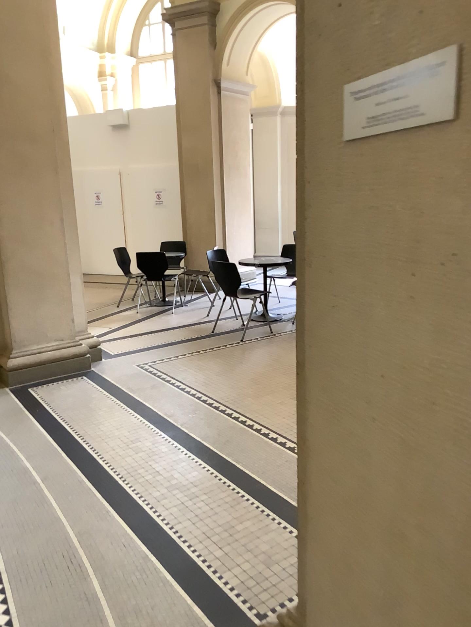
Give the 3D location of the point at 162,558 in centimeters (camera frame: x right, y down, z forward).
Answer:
(-31, 102, 215)

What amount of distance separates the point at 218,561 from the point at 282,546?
282 mm

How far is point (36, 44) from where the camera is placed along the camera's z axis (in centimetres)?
407

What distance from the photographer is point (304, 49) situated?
1.01 meters

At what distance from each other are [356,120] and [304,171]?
0.98 ft

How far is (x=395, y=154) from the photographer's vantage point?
740 millimetres

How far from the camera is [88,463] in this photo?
2955 millimetres

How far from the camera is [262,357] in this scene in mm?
4719

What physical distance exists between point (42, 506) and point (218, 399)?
158 cm

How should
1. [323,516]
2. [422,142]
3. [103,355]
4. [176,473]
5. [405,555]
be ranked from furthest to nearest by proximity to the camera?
[103,355] > [176,473] > [323,516] > [405,555] > [422,142]

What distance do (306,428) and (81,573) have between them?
146cm

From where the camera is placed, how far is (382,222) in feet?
2.56

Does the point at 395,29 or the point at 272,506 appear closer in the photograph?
the point at 395,29

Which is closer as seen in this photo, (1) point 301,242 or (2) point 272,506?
(1) point 301,242

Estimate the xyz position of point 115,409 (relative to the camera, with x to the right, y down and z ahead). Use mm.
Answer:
(-871, 701, 3740)

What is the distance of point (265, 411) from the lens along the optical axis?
11.9 feet

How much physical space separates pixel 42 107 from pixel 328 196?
393 centimetres

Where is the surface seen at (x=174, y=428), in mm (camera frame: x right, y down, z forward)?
(-407, 765, 3395)

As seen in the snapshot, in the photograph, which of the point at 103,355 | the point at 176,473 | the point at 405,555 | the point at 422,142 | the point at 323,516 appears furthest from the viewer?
the point at 103,355

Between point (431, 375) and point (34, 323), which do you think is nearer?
point (431, 375)

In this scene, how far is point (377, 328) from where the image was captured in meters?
0.82

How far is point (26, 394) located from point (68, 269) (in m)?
1.12

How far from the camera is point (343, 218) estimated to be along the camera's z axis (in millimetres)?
882
